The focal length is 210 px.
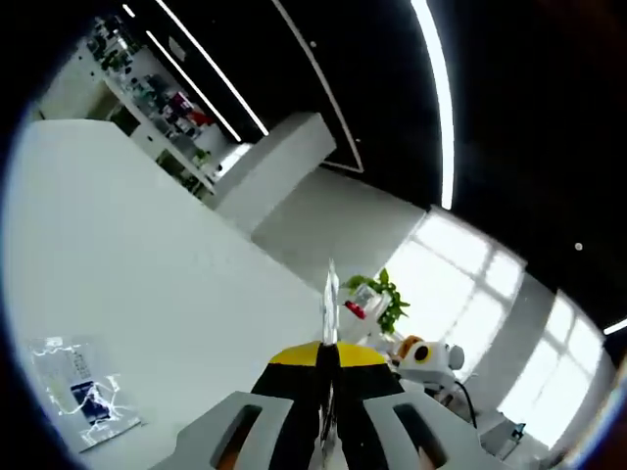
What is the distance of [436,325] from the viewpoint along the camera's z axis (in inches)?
78.85

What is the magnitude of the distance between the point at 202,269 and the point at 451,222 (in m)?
2.977

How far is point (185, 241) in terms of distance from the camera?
1.076 feet

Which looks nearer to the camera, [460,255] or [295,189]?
[460,255]

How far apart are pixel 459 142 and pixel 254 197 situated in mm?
2594

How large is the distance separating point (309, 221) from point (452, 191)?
221.8cm

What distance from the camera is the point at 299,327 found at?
0.451 m

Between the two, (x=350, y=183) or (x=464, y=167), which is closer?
(x=464, y=167)

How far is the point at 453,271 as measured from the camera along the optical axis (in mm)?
2204

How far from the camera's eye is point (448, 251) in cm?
234.2

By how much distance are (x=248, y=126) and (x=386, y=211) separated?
4.057 metres

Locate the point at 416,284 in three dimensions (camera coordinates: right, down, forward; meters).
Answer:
(1.133, 0.453, 2.325)

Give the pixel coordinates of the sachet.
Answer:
(330, 294)

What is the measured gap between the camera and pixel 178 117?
9.594 feet

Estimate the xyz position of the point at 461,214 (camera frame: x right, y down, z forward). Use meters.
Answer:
(1.972, -0.462, 2.468)

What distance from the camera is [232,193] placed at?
2377 millimetres

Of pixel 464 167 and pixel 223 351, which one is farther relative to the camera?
pixel 464 167

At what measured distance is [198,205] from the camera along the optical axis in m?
0.682

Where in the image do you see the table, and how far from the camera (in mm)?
(147, 274), 163 mm
